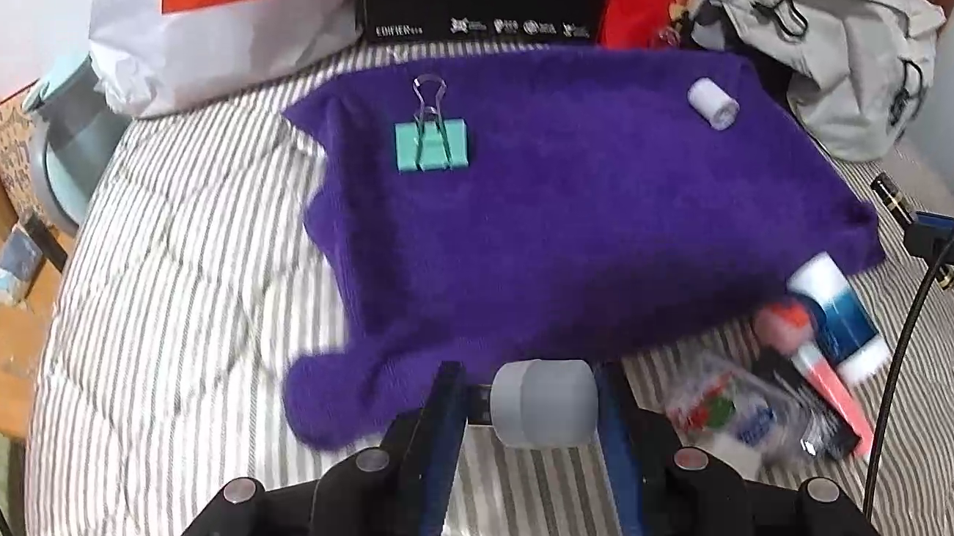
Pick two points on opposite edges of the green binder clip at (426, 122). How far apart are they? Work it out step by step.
True span ≈ 3.8 cm
Edge pixels: (397, 124), (463, 120)
Span in the image = √((463 − 397)² + (124 − 120)²) = 66 px
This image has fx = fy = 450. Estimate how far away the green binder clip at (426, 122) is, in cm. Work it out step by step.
Distance from the camera = focal length × true span / span in the image = 450 × 3.8 / 66 = 25.9 cm
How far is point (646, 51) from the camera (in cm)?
32.4
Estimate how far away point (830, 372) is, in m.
0.206
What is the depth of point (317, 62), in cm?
32.4
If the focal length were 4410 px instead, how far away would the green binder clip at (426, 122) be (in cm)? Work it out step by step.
Distance from the camera = focal length × true span / span in the image = 4410 × 3.8 / 66 = 253.9 cm
